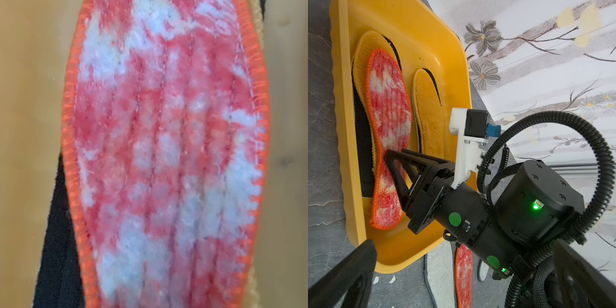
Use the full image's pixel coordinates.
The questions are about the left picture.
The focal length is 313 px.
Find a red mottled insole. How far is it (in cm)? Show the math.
Location: (168, 119)
Endpoints: (66, 184), (263, 184)
Apparent size = 263 - 66 = 197 px
Physical size ≈ 6.0 cm
Distance from the camera = focal length * physical size / apparent size = 313 * 6.0 / 197 = 9.5 cm
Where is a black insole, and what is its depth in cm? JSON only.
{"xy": [54, 284], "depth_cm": 11.8}
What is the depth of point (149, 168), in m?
0.097
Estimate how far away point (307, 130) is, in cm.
11.3
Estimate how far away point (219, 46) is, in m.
0.101
